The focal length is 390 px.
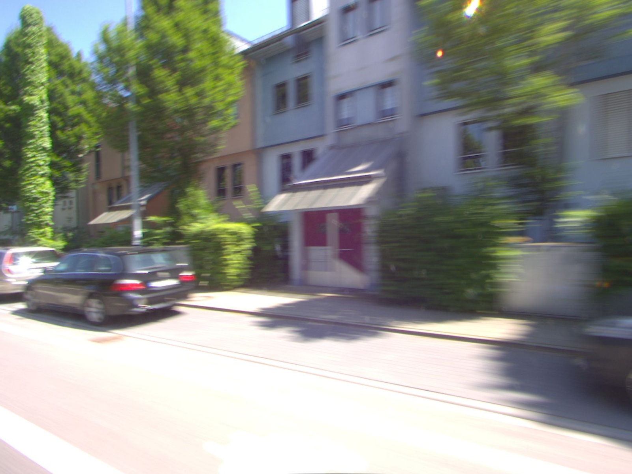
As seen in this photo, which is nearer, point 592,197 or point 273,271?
point 592,197

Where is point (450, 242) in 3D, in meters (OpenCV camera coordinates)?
(2.53, 0.11, 7.17)

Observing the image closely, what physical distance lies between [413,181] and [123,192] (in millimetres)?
19191

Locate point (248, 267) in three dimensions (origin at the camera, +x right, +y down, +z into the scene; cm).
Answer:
(-200, 88, 1171)

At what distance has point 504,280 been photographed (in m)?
6.87

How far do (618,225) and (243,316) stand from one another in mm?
6906

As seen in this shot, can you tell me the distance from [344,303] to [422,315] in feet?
6.81

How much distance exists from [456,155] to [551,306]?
6.15 m

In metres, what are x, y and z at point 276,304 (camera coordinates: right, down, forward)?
(-0.91, 1.51, 9.06)

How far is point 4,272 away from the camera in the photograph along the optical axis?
11056 millimetres

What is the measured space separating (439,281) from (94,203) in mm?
25753

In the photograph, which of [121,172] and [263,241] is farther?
[121,172]

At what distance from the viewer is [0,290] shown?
11.2 m

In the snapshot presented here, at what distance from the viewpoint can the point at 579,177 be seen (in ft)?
31.6

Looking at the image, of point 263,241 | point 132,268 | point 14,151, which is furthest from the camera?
point 14,151

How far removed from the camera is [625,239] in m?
5.81

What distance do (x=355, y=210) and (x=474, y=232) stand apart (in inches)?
160

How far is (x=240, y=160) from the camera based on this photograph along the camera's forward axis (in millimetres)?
17768

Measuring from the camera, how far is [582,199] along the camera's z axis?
31.5 ft

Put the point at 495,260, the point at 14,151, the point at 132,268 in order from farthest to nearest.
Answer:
1. the point at 14,151
2. the point at 132,268
3. the point at 495,260

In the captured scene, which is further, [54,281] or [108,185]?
[108,185]

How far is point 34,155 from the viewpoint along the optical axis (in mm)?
18432

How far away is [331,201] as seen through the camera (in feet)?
34.8
